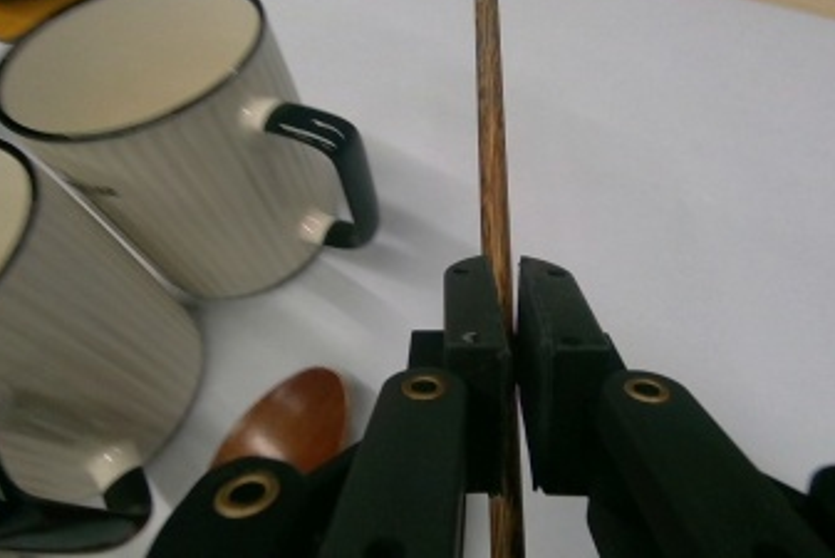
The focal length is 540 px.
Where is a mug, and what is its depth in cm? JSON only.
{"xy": [142, 90], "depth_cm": 21.8}
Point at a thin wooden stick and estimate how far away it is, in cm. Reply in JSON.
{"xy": [506, 514], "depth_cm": 8.6}
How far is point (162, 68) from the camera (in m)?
0.217
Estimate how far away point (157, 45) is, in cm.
21.0
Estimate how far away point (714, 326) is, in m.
0.203
